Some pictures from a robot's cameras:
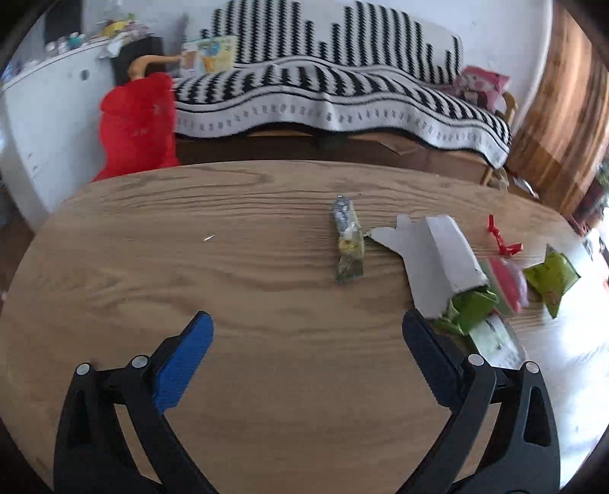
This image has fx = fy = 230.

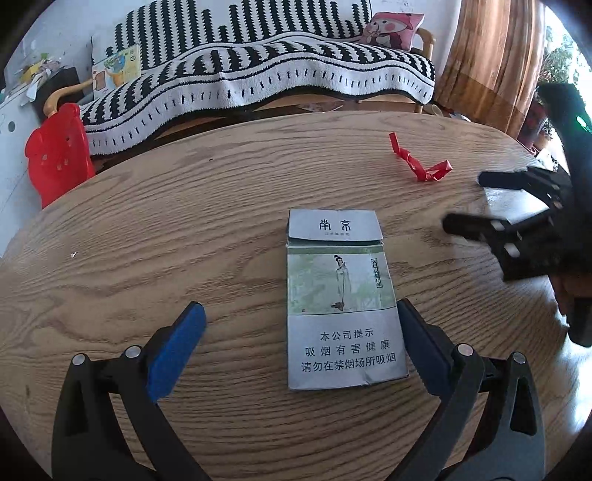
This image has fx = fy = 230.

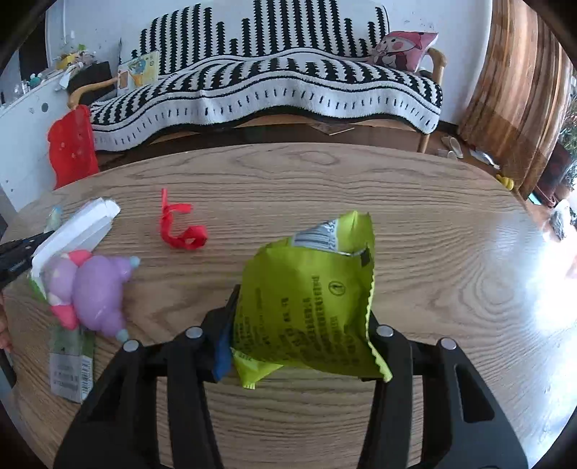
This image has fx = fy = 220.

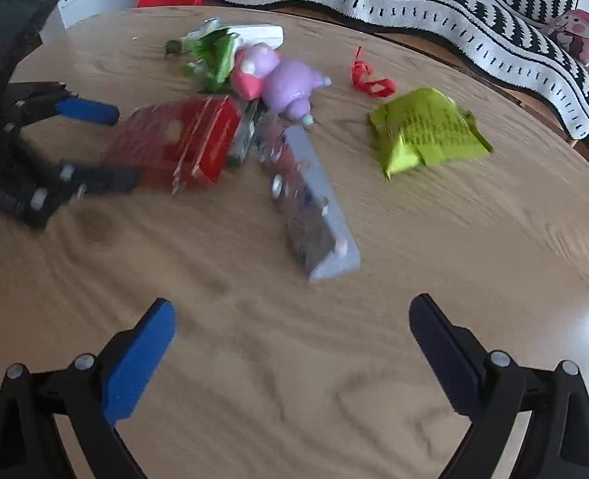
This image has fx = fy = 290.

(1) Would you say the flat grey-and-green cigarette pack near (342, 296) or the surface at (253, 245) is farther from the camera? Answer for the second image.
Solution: I think the surface at (253, 245).
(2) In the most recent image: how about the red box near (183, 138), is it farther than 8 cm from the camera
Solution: yes
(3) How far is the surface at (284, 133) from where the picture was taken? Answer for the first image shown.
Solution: I'd say 72.3 cm.
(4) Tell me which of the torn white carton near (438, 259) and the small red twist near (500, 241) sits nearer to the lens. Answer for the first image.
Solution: The torn white carton, by the look of it.
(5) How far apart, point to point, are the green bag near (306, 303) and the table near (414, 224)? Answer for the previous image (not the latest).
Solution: Roughly 14.2 cm.
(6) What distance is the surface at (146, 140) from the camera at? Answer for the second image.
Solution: Depth: 59.2 cm.
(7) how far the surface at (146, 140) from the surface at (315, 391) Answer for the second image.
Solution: Estimated: 82.7 cm.
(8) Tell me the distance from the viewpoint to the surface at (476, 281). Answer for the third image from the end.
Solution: 12.3 cm, roughly.
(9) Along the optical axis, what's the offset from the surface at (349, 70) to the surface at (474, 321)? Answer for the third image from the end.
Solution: Approximately -50.7 cm.
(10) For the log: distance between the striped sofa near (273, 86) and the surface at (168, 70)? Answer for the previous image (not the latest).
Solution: About 77.5 cm.
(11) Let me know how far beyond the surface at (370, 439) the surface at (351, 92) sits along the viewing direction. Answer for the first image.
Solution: It's 52.4 cm farther away.
